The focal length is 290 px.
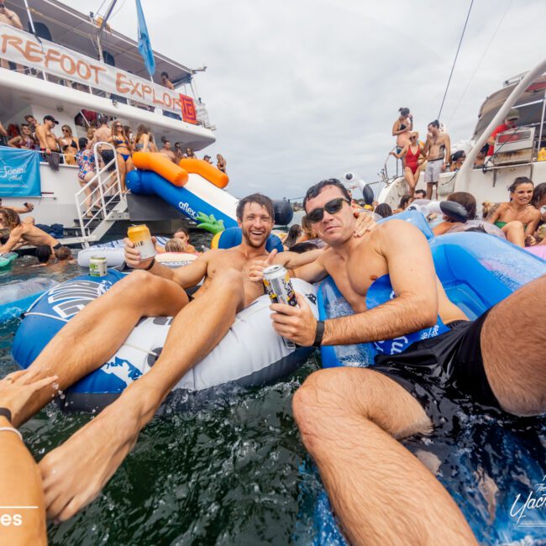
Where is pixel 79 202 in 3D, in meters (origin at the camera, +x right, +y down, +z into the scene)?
(-5.21, -1.89, 7.79)

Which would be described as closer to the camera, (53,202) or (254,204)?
(254,204)

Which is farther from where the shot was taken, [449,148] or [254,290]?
[449,148]

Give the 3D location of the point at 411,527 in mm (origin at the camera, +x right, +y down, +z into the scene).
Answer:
(366, 673, 766)

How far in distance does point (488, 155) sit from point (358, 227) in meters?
6.92

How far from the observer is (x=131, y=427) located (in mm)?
1130

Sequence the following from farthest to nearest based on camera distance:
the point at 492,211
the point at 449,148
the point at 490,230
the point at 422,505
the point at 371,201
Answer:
1. the point at 449,148
2. the point at 492,211
3. the point at 371,201
4. the point at 490,230
5. the point at 422,505

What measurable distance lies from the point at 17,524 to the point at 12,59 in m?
10.0

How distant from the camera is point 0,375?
2109 millimetres

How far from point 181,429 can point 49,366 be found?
721mm

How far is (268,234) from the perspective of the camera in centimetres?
291

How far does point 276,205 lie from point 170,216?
205 inches

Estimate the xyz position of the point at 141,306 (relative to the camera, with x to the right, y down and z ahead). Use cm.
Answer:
(-84, 21, 186)

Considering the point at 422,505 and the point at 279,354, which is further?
the point at 279,354

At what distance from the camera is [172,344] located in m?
1.51

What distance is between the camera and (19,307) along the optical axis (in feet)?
10.3

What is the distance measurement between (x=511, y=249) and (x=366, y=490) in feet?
6.21

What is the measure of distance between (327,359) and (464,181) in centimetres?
668

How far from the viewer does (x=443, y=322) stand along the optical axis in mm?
1690

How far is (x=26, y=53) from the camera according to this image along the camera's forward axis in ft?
23.1

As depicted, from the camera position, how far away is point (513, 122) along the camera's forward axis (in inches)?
267

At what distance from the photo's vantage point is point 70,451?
0.98 m

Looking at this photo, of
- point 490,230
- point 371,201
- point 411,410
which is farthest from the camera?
point 371,201
